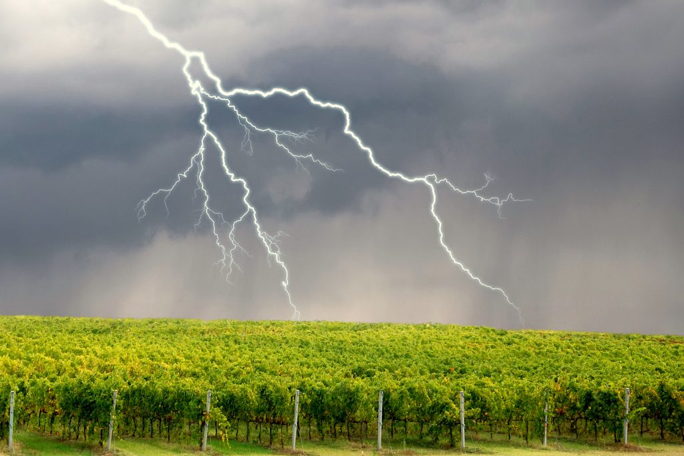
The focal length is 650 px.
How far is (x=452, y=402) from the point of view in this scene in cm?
2675

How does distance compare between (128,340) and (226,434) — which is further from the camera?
(128,340)

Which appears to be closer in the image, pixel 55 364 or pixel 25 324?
pixel 55 364

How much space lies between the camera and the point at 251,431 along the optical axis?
28156mm

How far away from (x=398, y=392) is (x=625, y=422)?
9393 millimetres

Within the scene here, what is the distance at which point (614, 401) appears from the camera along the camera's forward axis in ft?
90.9

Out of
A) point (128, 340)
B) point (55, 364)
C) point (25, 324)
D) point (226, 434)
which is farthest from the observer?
point (25, 324)

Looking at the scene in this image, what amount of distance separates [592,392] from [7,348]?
36.6 meters

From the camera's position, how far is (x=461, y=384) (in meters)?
31.5

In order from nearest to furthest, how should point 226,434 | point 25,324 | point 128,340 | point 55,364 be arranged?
point 226,434, point 55,364, point 128,340, point 25,324

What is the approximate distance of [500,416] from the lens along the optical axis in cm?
2753

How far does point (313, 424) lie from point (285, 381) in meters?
2.21

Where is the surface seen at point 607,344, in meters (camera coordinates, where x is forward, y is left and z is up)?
(57.28, -23.22, -10.22)

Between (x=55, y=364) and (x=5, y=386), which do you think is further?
(x=55, y=364)

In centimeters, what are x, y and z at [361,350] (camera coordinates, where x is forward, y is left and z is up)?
(5169, -150, -970)

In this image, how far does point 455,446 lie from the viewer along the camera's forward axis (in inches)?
1035

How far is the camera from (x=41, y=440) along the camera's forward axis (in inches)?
981

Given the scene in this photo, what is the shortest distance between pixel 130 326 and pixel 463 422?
5324 centimetres

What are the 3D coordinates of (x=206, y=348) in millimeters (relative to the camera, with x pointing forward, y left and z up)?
(48906, 10151, -9028)

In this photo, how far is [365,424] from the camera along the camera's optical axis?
27.8 meters

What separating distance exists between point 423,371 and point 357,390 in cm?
1557

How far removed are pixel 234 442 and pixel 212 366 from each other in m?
12.2

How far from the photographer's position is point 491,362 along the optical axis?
46562mm
